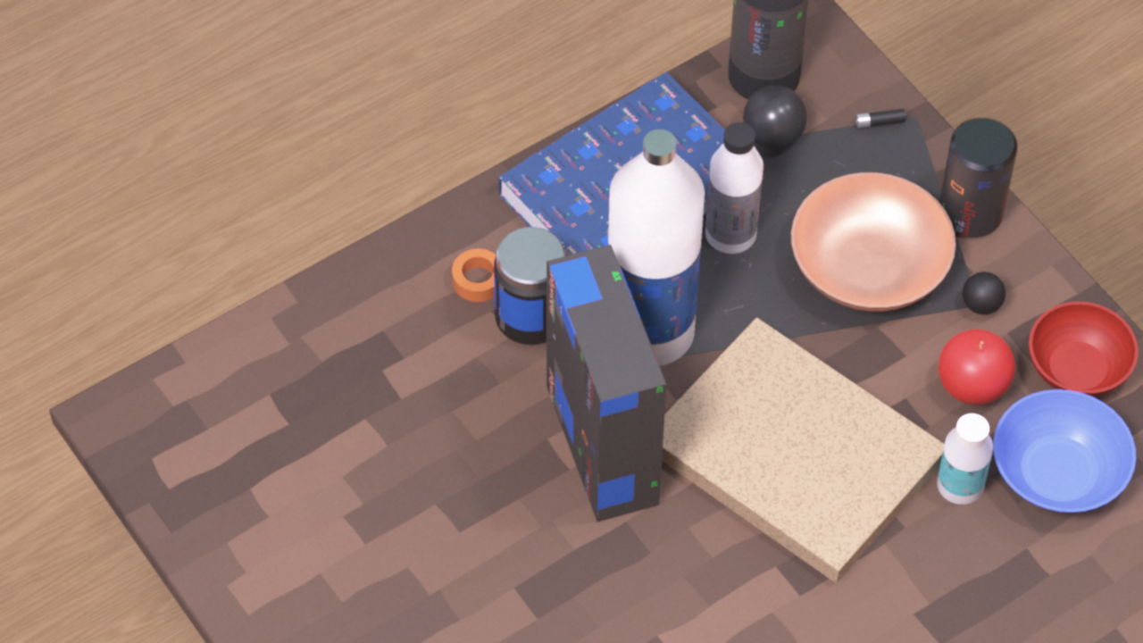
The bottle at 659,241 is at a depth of 2.92 meters.
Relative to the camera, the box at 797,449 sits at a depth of 3.02 meters.
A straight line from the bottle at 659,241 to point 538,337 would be 0.23 meters long.
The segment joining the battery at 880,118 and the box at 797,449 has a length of 0.42 meters.
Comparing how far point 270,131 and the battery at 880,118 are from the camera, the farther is point 270,131.
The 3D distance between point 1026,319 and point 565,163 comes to 0.49 meters.
